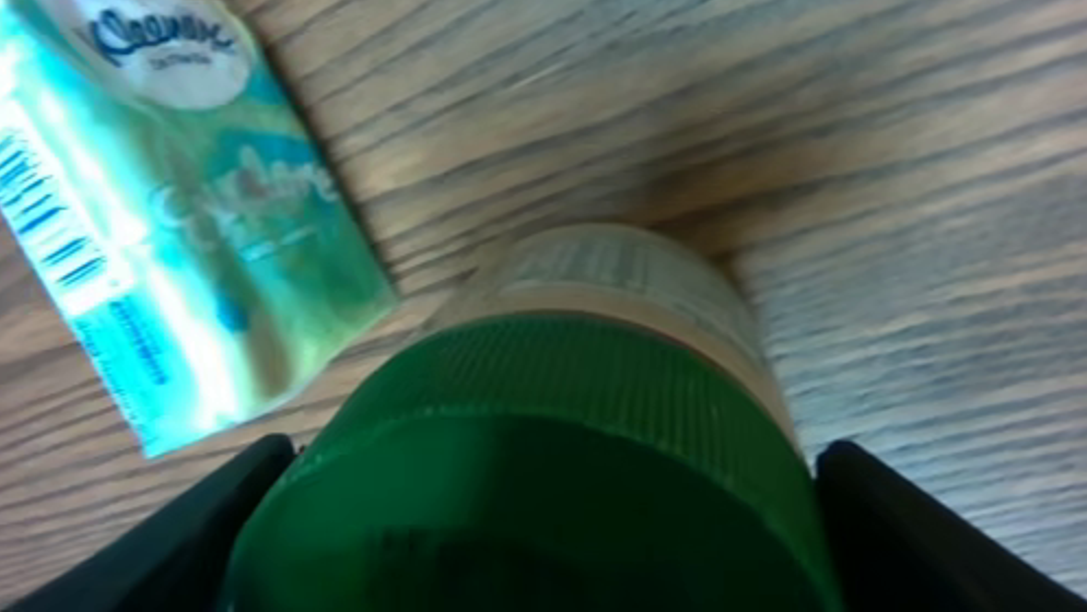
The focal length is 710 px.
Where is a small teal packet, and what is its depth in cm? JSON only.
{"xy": [106, 90], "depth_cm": 10.8}
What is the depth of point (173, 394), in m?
0.11
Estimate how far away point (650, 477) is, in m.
0.06
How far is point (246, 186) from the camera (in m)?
0.12
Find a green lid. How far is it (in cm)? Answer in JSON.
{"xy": [547, 468], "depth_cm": 6.3}
